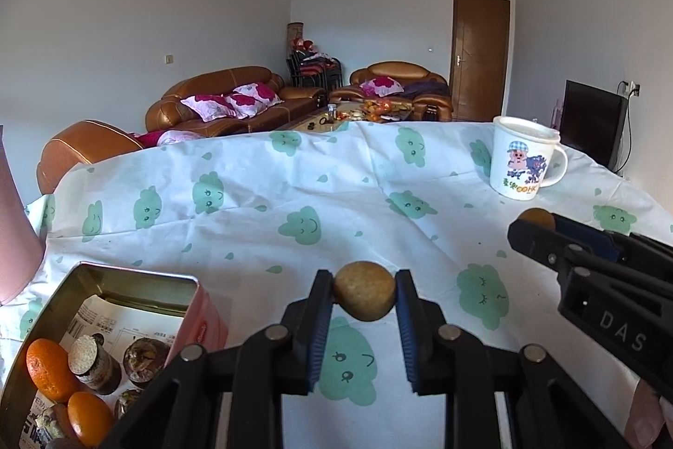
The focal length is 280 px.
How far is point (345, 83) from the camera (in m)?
4.12
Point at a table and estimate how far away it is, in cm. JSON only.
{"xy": [324, 191], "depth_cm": 35.1}
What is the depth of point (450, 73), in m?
3.81
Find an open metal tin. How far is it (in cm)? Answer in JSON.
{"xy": [135, 276], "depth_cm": 15.4}
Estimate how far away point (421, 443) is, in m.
0.11
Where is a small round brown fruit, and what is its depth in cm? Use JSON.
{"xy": [364, 291], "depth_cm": 10.5}
